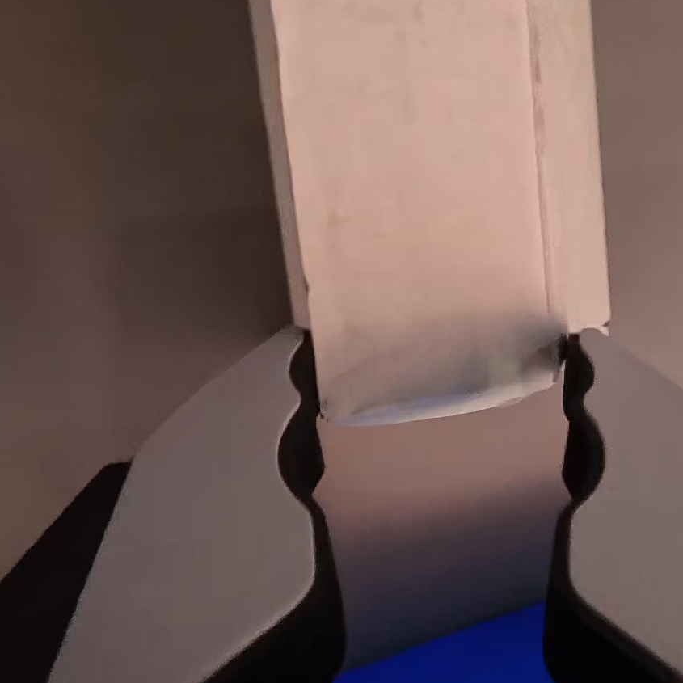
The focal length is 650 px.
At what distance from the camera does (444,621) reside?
0.27 meters

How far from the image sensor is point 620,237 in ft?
0.91

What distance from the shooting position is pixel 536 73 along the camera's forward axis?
125 millimetres

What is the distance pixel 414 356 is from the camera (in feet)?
0.42

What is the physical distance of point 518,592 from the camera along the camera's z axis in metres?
0.28

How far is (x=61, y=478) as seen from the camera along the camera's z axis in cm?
24.3

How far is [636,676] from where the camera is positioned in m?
0.06

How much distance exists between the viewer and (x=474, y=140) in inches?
4.91
